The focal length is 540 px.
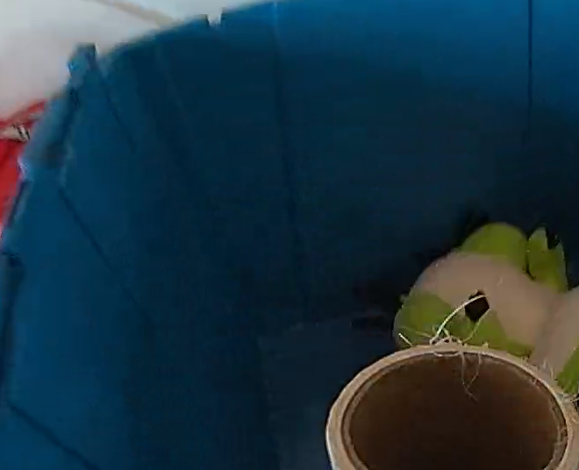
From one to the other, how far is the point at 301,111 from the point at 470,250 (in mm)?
154

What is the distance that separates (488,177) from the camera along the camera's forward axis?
383mm

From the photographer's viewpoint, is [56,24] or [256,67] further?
[56,24]

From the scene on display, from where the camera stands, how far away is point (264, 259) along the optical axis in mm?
434

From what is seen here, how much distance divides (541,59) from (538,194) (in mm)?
116

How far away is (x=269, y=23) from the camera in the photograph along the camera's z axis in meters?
0.322

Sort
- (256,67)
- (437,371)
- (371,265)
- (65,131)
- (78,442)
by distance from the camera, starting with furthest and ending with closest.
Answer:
(371,265), (256,67), (65,131), (78,442), (437,371)

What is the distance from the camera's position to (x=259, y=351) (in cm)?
45.1

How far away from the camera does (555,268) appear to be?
35.4cm

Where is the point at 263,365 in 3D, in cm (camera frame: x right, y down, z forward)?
(-2.4, 10.8, 44.9)

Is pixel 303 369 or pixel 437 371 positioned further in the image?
pixel 303 369

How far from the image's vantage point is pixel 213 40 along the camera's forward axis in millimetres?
333

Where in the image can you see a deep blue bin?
(170,265)

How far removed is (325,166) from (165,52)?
14.1 cm

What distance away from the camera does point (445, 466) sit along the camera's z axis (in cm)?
10.9

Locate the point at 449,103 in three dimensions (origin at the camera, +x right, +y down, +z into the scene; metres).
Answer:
(0.102, -0.093, 0.349)

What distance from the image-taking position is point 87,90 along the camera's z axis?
0.294 metres

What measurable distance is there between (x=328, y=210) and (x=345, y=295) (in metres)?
0.086
